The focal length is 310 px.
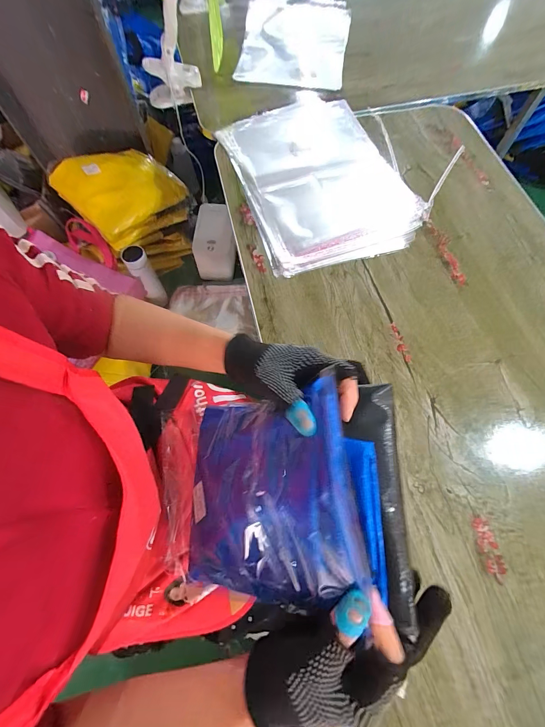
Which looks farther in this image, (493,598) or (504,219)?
(504,219)

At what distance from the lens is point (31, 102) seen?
2.715 feet

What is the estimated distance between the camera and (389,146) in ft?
2.279

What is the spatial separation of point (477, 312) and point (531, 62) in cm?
104.9

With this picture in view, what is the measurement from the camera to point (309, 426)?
0.817 feet

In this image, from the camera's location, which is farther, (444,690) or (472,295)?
(472,295)

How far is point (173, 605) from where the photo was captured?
39.5cm

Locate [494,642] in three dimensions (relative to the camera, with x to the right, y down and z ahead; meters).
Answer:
(0.253, 0.318, 0.355)

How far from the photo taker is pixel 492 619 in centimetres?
36.4

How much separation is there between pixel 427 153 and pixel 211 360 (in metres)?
0.724

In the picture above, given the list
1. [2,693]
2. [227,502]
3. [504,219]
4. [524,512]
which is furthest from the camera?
[504,219]

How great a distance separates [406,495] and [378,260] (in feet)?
1.275

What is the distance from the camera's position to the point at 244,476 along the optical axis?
29.2cm

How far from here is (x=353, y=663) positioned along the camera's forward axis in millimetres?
207

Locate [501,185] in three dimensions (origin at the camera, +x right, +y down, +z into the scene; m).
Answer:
(0.471, -0.366, 0.639)

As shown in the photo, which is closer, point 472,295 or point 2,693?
point 2,693

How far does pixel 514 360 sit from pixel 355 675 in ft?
1.594

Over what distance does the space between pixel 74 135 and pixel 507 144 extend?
1.470 meters

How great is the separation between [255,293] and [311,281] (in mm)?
101

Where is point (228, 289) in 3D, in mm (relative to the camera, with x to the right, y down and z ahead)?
(-145, -243, 1024)

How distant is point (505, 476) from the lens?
1.395ft

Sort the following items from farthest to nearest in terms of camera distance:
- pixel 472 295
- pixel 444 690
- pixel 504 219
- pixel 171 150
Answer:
pixel 171 150, pixel 504 219, pixel 472 295, pixel 444 690

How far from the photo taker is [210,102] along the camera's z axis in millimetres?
746
